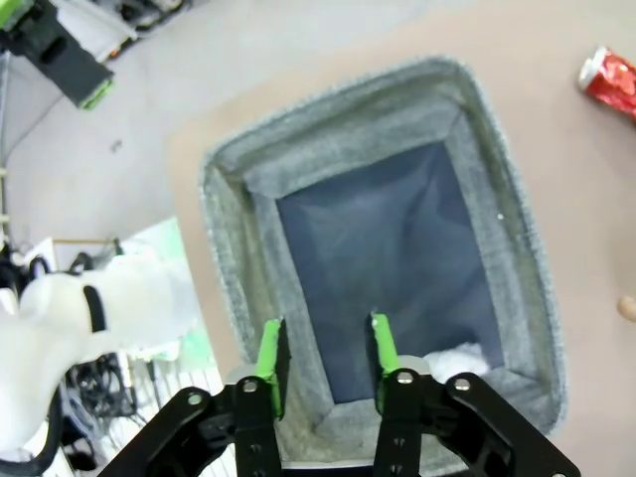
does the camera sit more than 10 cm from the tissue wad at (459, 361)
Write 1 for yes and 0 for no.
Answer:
1
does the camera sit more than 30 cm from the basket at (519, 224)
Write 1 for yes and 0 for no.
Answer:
0
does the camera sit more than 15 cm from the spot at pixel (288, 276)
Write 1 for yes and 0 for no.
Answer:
1
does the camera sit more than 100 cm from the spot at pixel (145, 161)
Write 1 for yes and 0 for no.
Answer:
1
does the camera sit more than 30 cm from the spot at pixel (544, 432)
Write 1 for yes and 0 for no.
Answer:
0
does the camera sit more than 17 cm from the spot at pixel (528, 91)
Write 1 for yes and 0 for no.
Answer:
1
